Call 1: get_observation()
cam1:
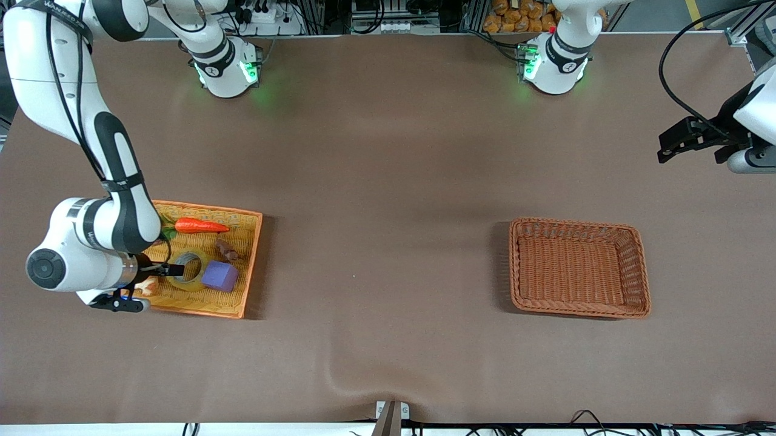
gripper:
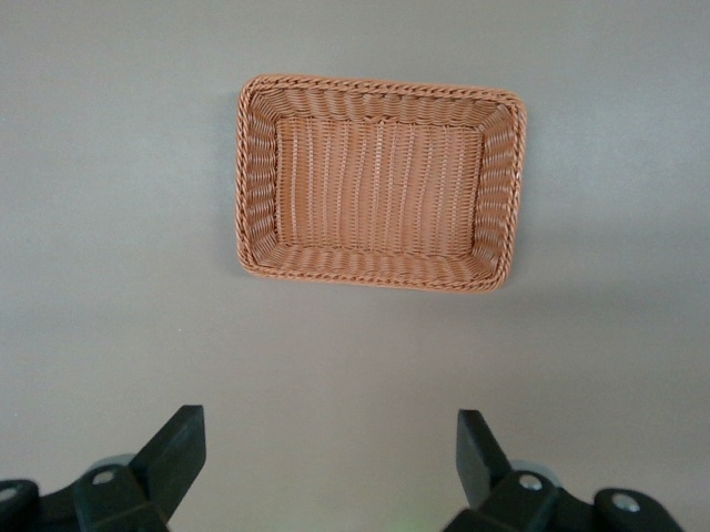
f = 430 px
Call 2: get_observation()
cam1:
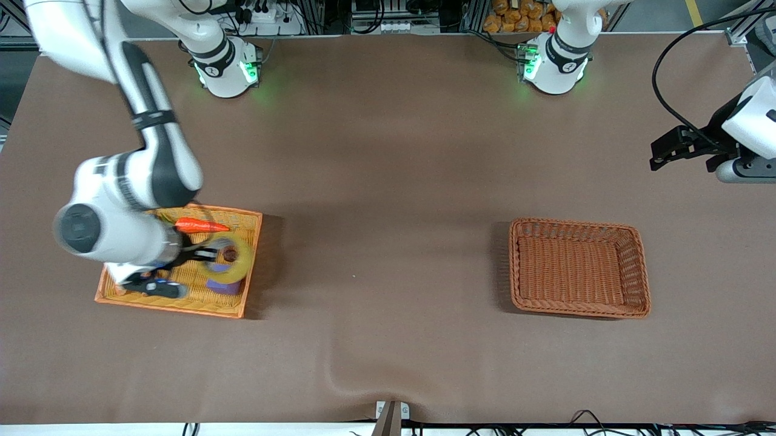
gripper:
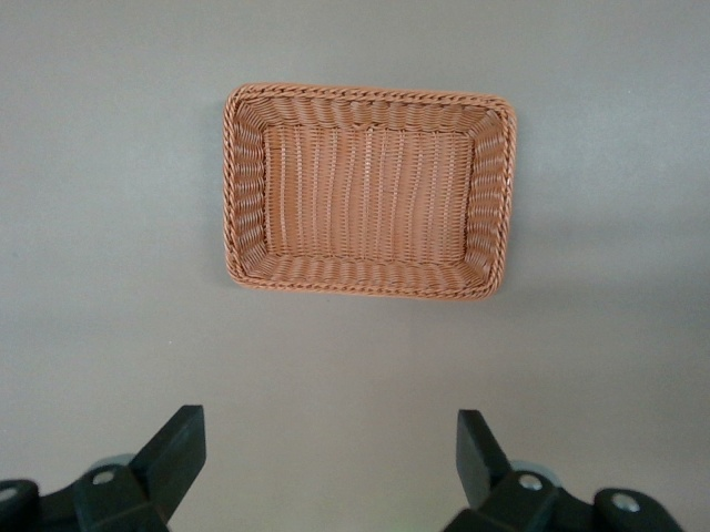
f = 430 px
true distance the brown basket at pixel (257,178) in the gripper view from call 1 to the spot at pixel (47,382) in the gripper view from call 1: 45.7 cm
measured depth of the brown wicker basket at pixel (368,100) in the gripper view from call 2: 50.5 cm
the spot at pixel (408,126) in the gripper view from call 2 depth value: 55.2 cm
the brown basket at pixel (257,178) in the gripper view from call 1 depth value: 54.9 cm
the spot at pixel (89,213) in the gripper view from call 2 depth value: 58.6 cm
